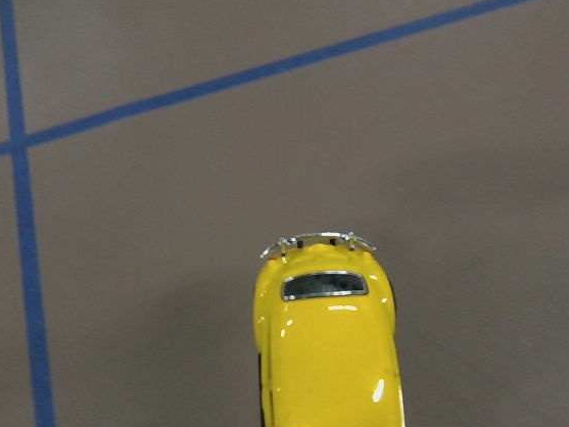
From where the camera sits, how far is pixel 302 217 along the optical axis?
0.863 feet

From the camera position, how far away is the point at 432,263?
245 millimetres

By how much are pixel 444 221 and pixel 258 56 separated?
0.513 ft

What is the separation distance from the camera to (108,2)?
337 millimetres

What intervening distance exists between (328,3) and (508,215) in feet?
0.590

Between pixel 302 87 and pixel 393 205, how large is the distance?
9.5 centimetres

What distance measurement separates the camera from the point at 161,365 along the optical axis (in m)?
0.241

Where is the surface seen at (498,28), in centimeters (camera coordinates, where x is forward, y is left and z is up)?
(29.4, -13.4, 11.6)

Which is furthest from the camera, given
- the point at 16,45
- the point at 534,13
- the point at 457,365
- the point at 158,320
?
the point at 16,45

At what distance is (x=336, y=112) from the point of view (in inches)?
11.22

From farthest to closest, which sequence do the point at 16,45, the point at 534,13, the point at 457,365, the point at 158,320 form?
1. the point at 16,45
2. the point at 534,13
3. the point at 158,320
4. the point at 457,365

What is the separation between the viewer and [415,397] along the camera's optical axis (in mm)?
223

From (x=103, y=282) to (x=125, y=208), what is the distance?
4.4 centimetres

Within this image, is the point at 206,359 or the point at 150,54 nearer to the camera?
the point at 206,359

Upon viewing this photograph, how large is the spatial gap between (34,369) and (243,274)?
0.118 metres

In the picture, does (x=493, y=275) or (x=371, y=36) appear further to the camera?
(x=371, y=36)

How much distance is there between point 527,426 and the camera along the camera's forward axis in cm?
21.3

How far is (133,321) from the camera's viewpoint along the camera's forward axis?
9.90 inches

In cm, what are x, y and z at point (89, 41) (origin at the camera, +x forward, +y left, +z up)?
(32.5, 13.2, 11.7)

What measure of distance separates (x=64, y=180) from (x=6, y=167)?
4.0 cm

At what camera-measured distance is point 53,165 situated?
0.291 m

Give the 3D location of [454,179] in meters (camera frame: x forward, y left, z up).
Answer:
(0.261, -0.095, 0.019)

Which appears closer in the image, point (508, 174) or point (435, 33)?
point (508, 174)
